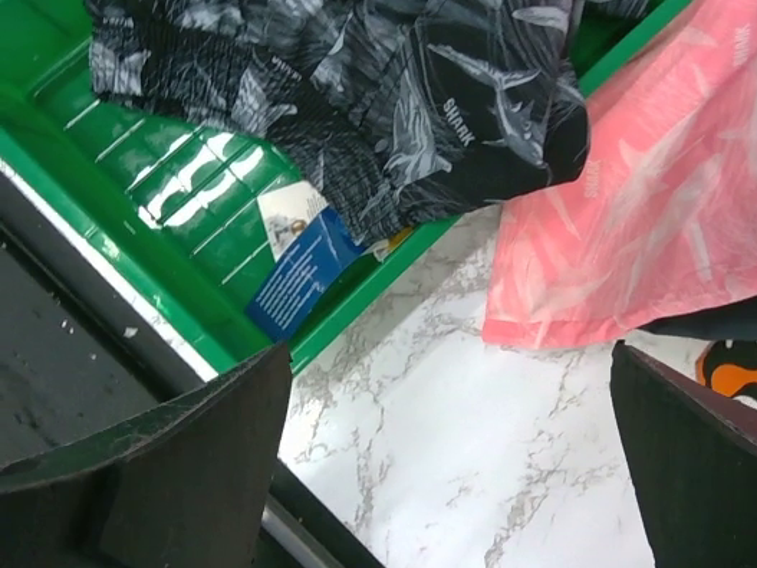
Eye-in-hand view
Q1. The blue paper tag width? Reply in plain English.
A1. Measured across, the blue paper tag comes to 0.034 meters.

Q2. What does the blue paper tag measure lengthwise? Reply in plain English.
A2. End to end, the blue paper tag spans about 0.081 meters.

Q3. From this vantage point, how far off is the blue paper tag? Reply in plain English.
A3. Seen from the camera, the blue paper tag lies at a depth of 0.330 meters.

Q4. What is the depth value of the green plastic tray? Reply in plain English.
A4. The green plastic tray lies at roughly 0.343 meters from the camera.

